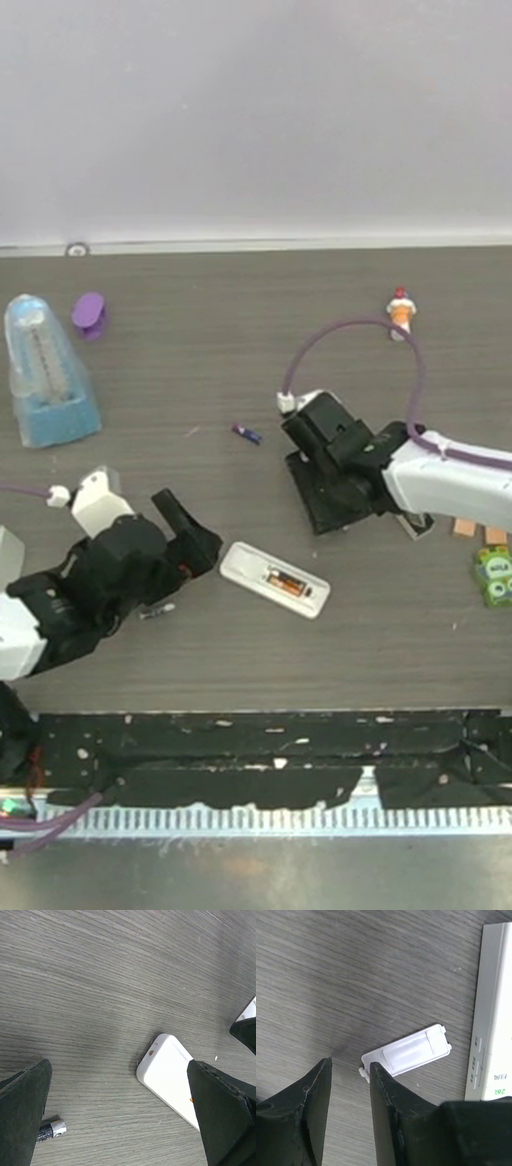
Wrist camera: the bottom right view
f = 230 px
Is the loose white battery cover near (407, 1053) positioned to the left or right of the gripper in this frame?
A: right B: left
A
